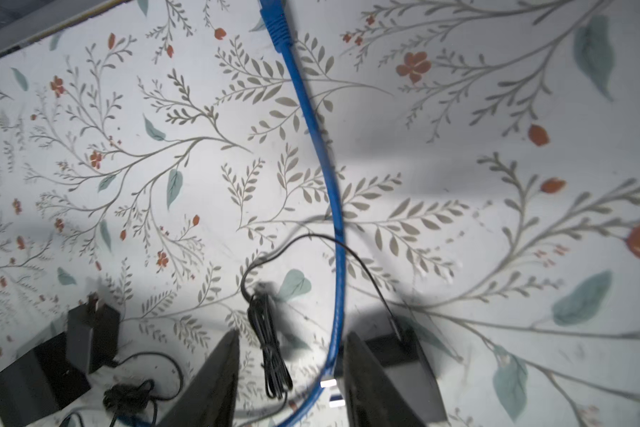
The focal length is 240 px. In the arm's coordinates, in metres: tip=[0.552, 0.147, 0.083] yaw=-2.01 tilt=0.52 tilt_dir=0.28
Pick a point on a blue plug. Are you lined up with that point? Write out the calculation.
Blue plug: at (276, 26)
Spot straight below the gripper: (324, 281)
Offset right in the image ≈ -0.027 m
Offset up in the image ≈ 0.147 m
Image right, in the arm's axes = (cos(yaw), sin(yaw)) = (cos(-2.01), sin(-2.01)) = (-0.425, -0.905)
Image up, in the arm's axes = (-sin(yaw), cos(yaw)) = (0.905, -0.425)
Move = offset right × image right + offset up × image up = -0.027 × (-0.425, -0.905) + 0.147 × (0.905, -0.425) = (0.145, -0.038) m
New position = tip + move = (0.552, 0.147) + (0.145, -0.038) = (0.697, 0.109) m
Distance to move = √(0.145² + (-0.038)²) = 0.150 m
Lined up (within 0.02 m)? 0.150 ≥ 0.02, so no
